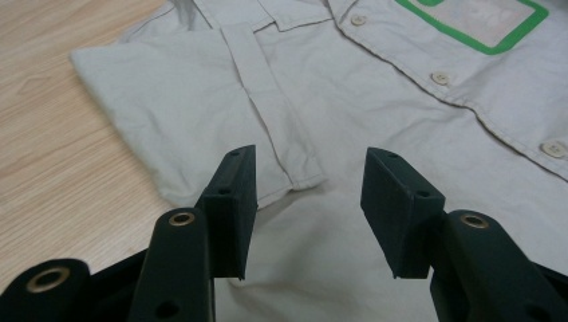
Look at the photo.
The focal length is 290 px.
| range to pixel <524, 172> | 16.0 centimeters. |
| pixel <445, 15> distance from lens | 22.3 centimeters. |
| Euclidean pixel <385, 279>–pixel <233, 213> | 9.2 centimeters. |
| pixel <544, 125> distance from lens | 17.4 centimeters. |
| direct distance pixel <363, 150>–pixel <445, 15> | 14.4 centimeters. |
| pixel <385, 279> depth estimate | 13.1 centimeters. |
| pixel <233, 213> z-depth | 7.3 centimeters. |
